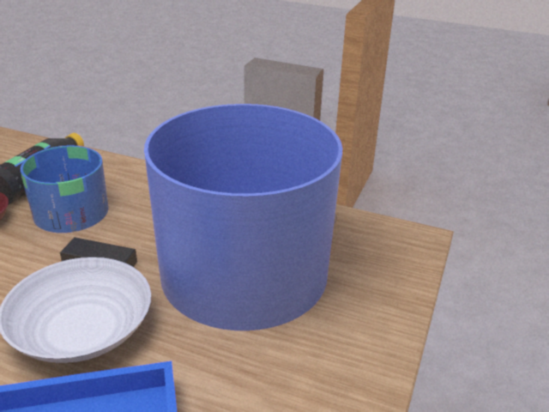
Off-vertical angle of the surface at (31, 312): 50°
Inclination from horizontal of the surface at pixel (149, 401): 0°
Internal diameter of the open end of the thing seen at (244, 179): 21.1 cm
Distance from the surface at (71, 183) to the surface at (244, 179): 22.8 cm
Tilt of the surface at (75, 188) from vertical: 0°
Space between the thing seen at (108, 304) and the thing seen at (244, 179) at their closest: 2.2 cm
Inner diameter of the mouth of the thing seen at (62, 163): 10.2 cm
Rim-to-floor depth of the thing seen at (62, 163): 7.3 cm
